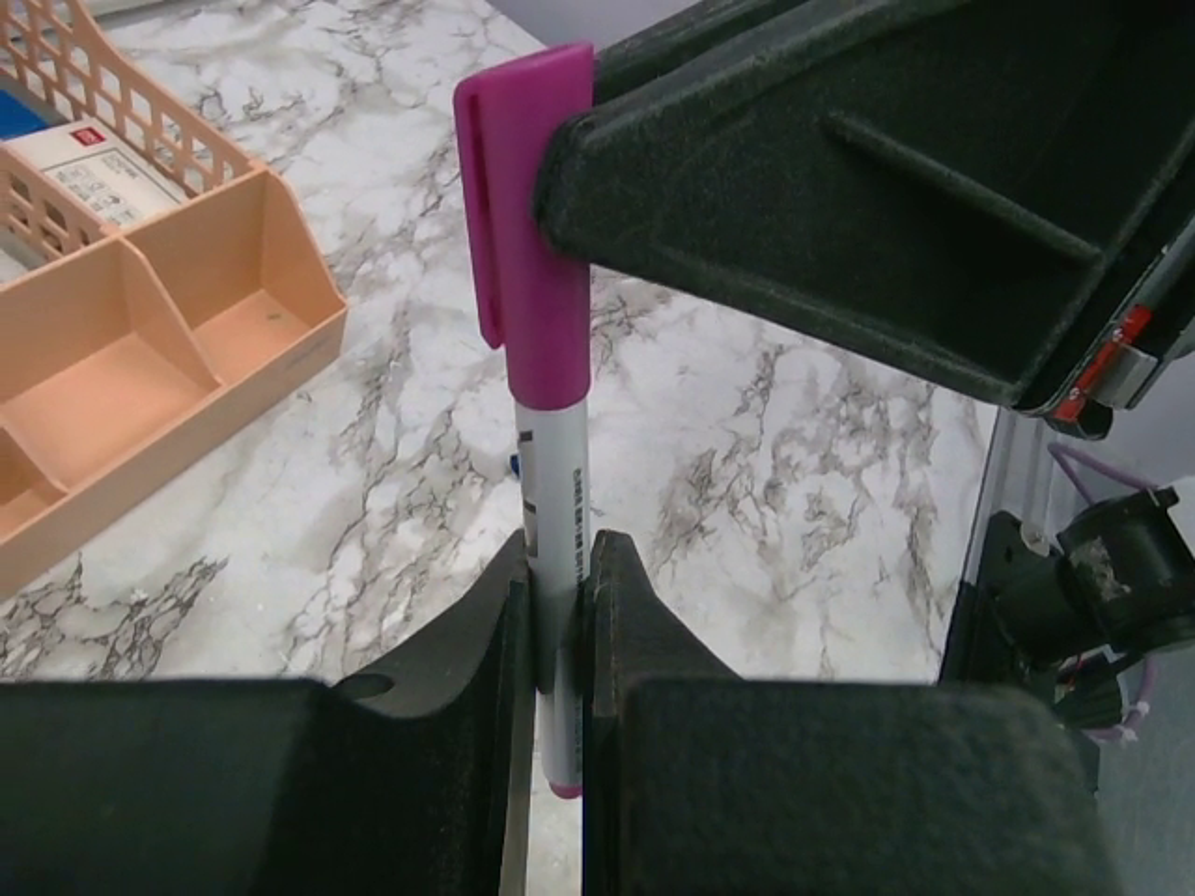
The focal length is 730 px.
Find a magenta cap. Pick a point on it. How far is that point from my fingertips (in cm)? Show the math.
Where the fingertips would meet: pixel (568, 549), depth ≈ 14.9 cm
Magenta cap: pixel (533, 290), depth ≈ 8.6 cm
Forward = object depth − fingertip depth = 8.6 − 14.9 = -6.3 cm
Right of the fingertips ≈ -0.1 cm
Down from the fingertips ≈ -3.8 cm
Total distance = √(forward² + right² + down²) = √((-6.3)² + (-0.1)² + (-3.8)²) = 7.4 cm
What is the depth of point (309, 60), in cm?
54.9
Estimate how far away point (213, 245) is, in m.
0.363
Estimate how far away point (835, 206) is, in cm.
9.2
